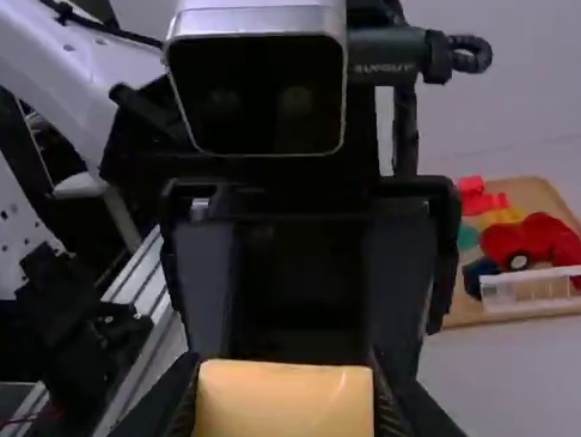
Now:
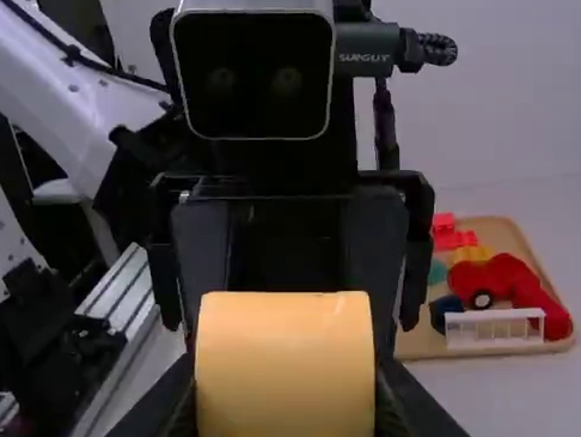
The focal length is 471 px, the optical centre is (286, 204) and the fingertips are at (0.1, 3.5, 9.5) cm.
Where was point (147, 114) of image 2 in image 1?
[149, 71]
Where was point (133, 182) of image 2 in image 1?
[136, 143]
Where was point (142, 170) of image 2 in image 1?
[145, 127]
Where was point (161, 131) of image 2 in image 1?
[164, 91]
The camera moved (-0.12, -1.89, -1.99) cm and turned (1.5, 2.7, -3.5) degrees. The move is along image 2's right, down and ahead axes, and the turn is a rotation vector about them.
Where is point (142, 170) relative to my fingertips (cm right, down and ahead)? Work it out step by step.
Same point in image 1: (145, 127)
Lens distortion: small
Without the rotation = (145, 127) rotated by (-1.5, -2.7, 3.5) degrees = (126, 129)
Disparity in y = 129 − 170 = -41 px
Pixels from centre = 129 − 204 = -75 px
Depth = (focal length × move down − pixels from centre × move ahead) ÷ disparity = (471 × (-1.89) − (-75) × (-1.99)) ÷ (-41) = (-890.19 − 149.25) ÷ (-41) = -1039.44 ÷ (-41) = 25.4 cm
Right of the camera = (x − centre x) × depth ÷ focal length = (142 − 286) × 25.4 ÷ 471 = -7.8 cm
Down from the camera = (y − centre y) × depth ÷ focal length = (170 − 204) × 25.4 ÷ 471 = -1.8 cm
From the fingertips = (right, down, depth) − fingertips = (-7.8, -1.8, 25.4) − (0.1, 3.5, 9.5) = (-7.9, -5.3, 15.9) cm
Would closing now pinch that exact spot? no
